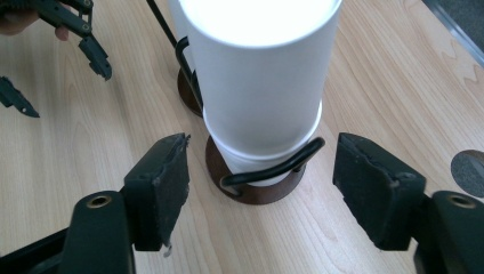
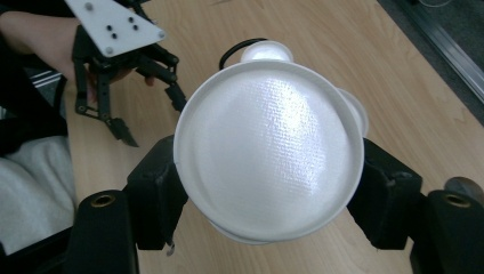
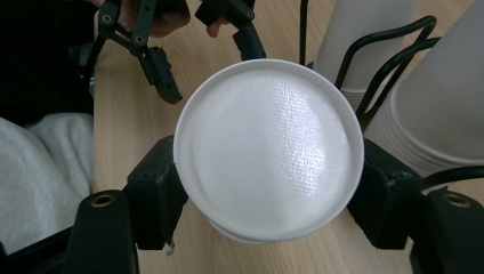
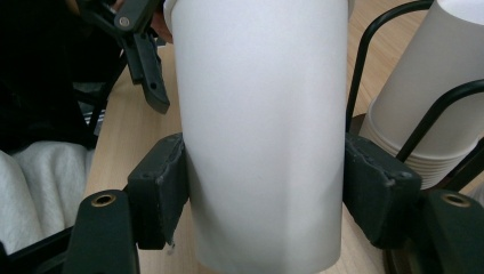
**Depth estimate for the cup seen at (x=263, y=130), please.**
7.0 centimeters

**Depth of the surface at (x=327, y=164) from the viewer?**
7.7 centimeters

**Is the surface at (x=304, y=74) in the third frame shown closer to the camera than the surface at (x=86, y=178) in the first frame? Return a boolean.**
True

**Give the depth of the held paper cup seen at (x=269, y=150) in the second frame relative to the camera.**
7.9 centimeters

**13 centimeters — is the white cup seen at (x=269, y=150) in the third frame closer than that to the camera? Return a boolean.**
True

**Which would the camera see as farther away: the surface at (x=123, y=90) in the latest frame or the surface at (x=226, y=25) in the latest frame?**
The surface at (x=123, y=90) in the latest frame

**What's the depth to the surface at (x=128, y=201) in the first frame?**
6.8 centimeters

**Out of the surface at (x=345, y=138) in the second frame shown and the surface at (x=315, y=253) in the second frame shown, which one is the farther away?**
The surface at (x=315, y=253) in the second frame shown

